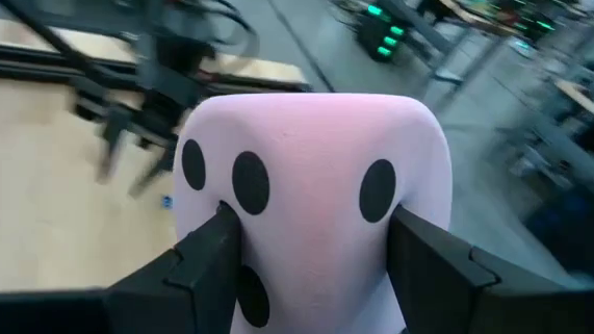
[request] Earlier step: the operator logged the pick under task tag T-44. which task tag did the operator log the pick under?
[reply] The pick was logged under task tag T-44.
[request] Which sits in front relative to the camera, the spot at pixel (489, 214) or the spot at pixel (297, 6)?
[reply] spot at pixel (489, 214)
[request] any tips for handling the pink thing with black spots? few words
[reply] Light grip, avoid squashing it
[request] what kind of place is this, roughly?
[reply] It looks like an indoor lab or workshop with a pale wood tabletop and a grey floor.
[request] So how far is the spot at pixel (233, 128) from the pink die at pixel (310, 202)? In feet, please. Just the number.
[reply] 0.1
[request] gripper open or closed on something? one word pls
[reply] Closed
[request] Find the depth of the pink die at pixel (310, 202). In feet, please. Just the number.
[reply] 0.3
